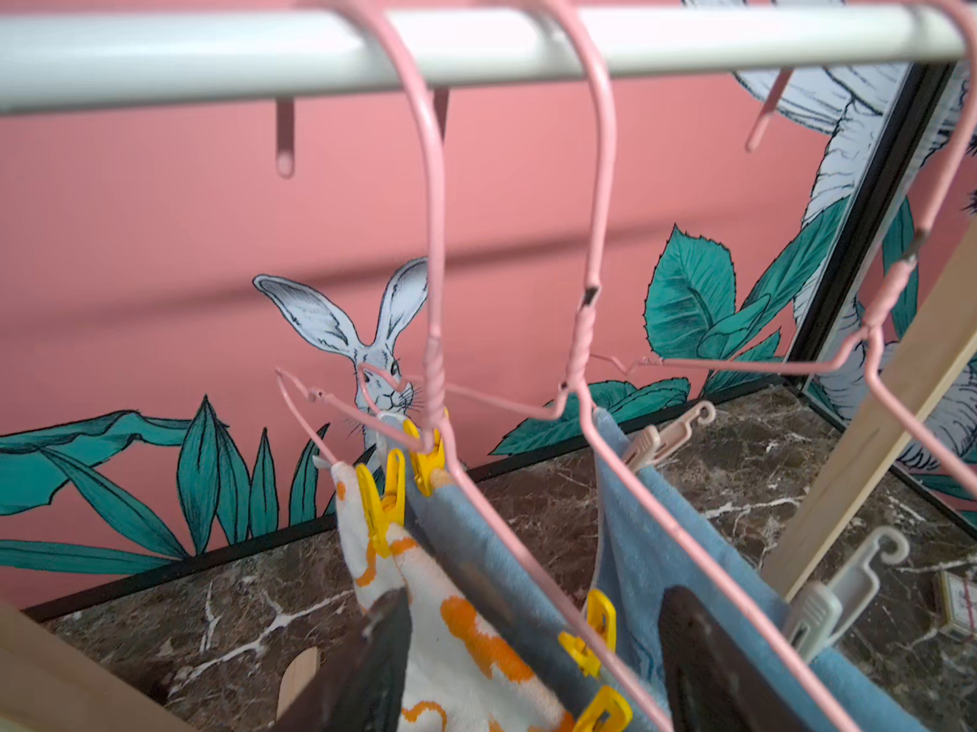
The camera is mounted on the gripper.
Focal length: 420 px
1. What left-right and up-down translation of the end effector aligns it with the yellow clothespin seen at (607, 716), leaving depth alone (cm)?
3 cm right, 11 cm down.
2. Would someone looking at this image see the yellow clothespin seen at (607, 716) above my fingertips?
No.
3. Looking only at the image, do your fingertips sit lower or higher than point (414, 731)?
Higher.
